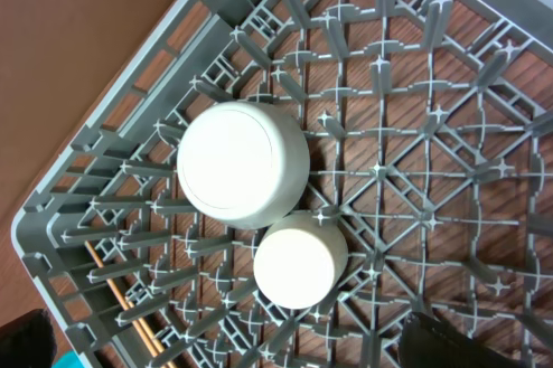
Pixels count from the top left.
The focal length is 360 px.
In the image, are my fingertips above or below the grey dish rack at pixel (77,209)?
Below
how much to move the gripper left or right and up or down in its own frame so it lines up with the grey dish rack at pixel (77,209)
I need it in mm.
Left: 187mm, down: 131mm
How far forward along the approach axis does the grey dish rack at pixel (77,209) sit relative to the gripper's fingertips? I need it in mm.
333mm
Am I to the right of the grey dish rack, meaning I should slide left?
Yes
